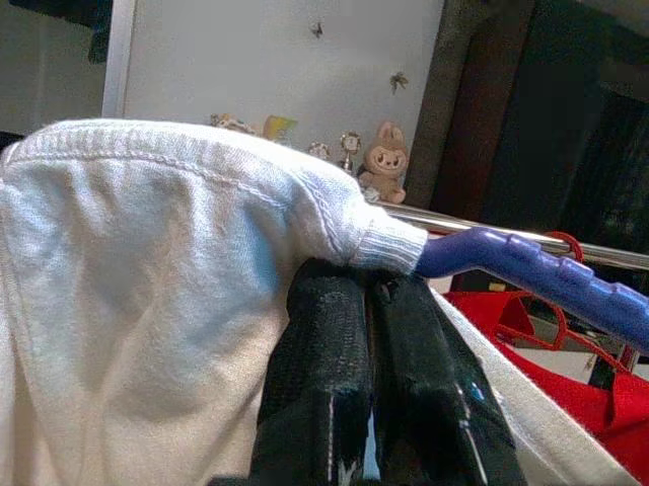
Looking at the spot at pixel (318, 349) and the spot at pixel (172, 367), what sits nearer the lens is the spot at pixel (318, 349).
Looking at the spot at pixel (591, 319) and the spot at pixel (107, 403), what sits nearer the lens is the spot at pixel (591, 319).
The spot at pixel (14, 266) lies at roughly 10.4 centimetres from the camera.
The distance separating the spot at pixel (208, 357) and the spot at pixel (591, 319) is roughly 7.8 centimetres.
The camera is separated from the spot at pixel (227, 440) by 9.4 centimetres.
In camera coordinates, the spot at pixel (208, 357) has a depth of 9.2 centimetres.
